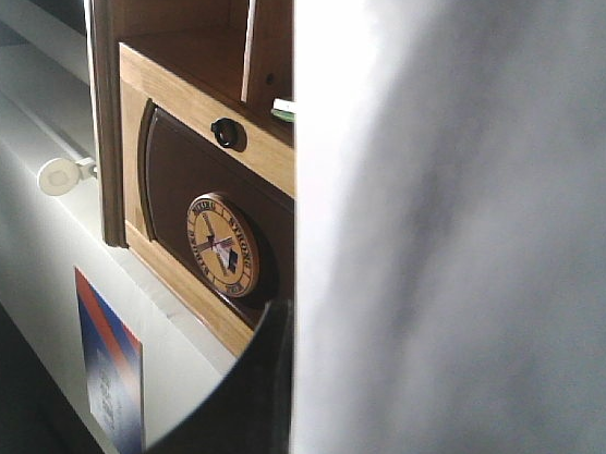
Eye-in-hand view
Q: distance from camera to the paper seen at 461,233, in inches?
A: Somewhere near 2.5 in.
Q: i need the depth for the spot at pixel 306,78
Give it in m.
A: The spot at pixel 306,78 sits about 0.074 m away.
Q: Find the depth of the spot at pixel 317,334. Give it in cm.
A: I'd say 8.1 cm.
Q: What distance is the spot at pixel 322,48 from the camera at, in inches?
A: I'd say 2.7 in.
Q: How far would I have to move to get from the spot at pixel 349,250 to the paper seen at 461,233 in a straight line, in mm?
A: Approximately 15 mm.
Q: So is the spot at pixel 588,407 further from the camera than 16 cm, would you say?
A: nope
